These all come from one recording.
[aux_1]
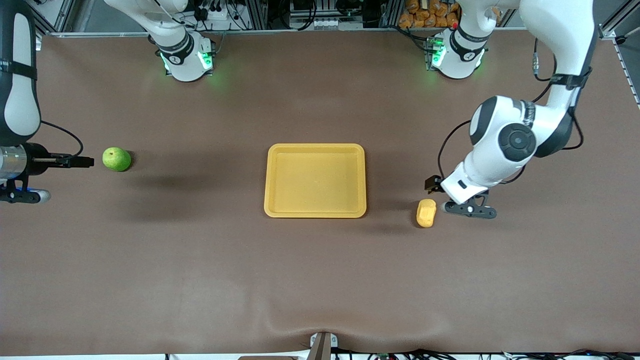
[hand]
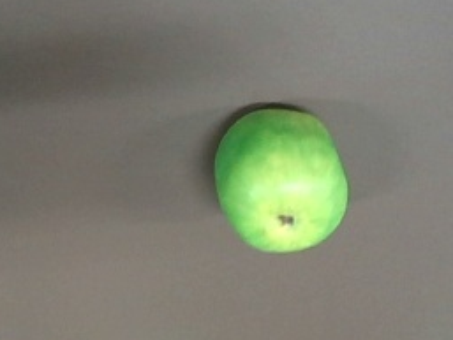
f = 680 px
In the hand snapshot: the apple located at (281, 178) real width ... 3 in
